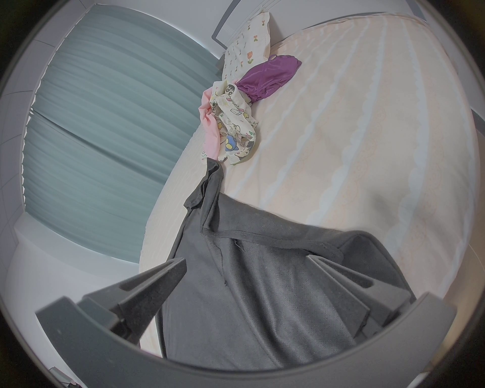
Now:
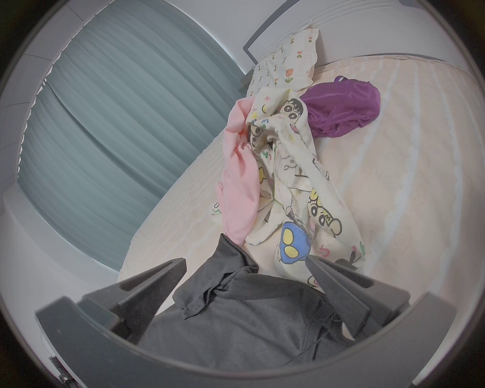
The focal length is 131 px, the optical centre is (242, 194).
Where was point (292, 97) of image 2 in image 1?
[228, 84]
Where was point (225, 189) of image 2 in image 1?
[205, 139]
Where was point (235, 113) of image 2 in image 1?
[203, 98]
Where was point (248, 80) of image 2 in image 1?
[222, 65]
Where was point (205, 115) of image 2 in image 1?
[189, 103]
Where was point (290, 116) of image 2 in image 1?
[229, 93]
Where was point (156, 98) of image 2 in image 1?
[143, 97]
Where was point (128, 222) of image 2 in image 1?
[139, 213]
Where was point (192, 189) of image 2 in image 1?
[189, 159]
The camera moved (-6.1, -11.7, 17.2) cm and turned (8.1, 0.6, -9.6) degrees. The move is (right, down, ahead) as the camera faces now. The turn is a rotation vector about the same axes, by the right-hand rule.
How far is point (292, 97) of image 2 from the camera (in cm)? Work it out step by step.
Match in image 1: (228, 84)
Lens distortion: too large to triangulate
Estimated depth ≈ 14.6 cm
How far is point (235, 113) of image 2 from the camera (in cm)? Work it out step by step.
Match in image 1: (203, 98)
Lens distortion: too large to triangulate
Estimated depth ≈ 19.2 cm
